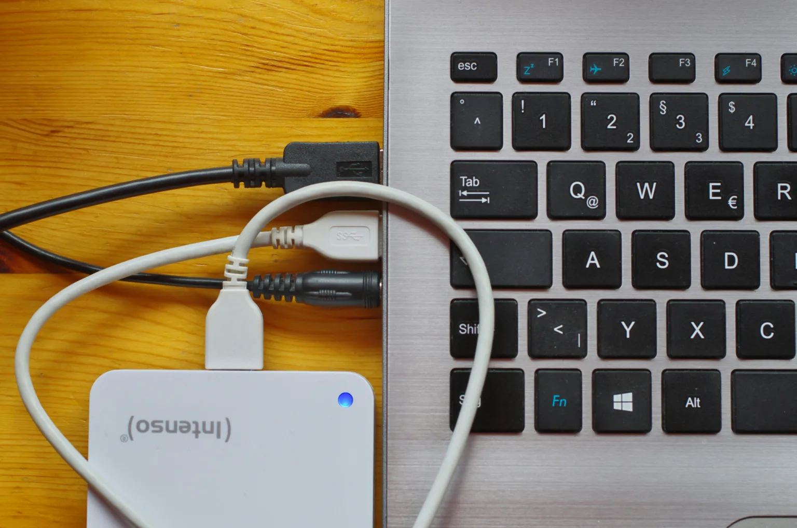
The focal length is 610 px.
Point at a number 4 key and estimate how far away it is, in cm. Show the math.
Position in the image: (749, 122)
Opposite edges: (731, 93), (766, 151)
Span in pixels = √((766 - 731)² + (151 - 93)²) = 68 px
True span ≈ 1.9 cm
Distance from the camera = focal length · true span / span in pixels = 610 · 1.9 / 68 = 17.0 cm
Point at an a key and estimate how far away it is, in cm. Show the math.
Position in the image: (508, 258)
Opposite edges: (451, 261), (551, 257)
Span in pixels = √((551 - 451)² + (261 - 257)²) = 100 px
True span ≈ 2.7 cm
Distance from the camera = focal length · true span / span in pixels = 610 · 2.7 / 100 = 16.5 cm
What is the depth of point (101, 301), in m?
0.194
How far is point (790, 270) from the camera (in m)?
0.167
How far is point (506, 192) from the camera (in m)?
0.168
